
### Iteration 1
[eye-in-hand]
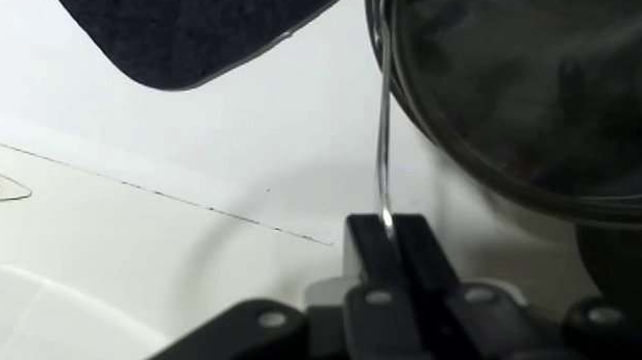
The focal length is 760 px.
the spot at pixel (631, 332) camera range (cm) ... 12.0
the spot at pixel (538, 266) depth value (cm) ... 49.7
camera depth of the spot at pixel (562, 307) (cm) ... 51.7
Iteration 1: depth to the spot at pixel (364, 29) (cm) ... 40.0

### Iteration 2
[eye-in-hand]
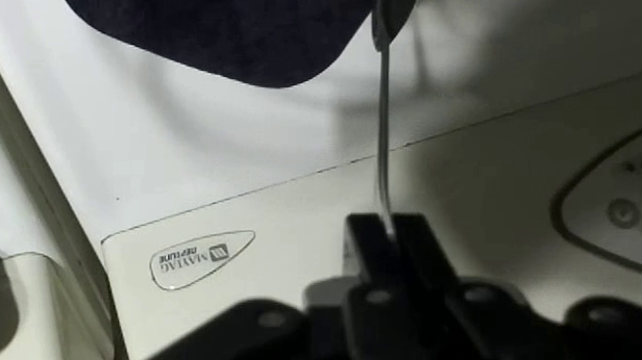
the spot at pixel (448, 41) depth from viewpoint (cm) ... 42.9
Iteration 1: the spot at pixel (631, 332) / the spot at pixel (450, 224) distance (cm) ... 35.8

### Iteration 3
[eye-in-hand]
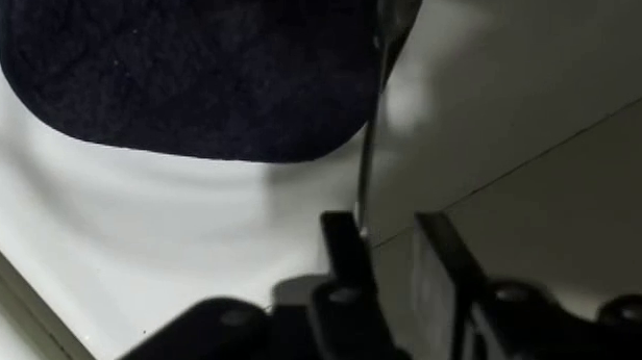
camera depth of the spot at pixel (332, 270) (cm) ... 14.7
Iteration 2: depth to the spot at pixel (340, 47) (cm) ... 39.6

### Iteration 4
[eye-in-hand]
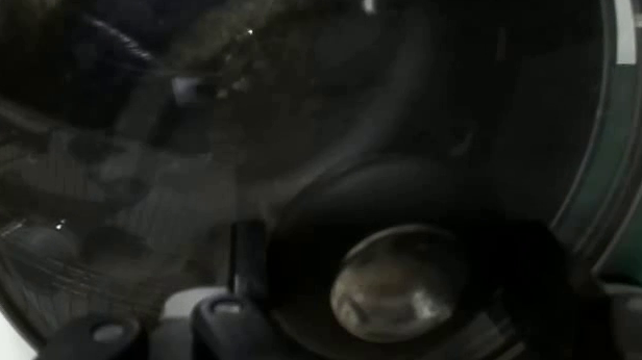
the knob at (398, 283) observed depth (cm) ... 16.6
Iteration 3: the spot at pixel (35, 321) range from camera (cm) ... 32.6
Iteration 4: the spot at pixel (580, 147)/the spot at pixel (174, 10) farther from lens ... spot at pixel (580, 147)
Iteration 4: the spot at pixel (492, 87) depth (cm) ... 21.1
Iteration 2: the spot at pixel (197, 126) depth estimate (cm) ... 41.4
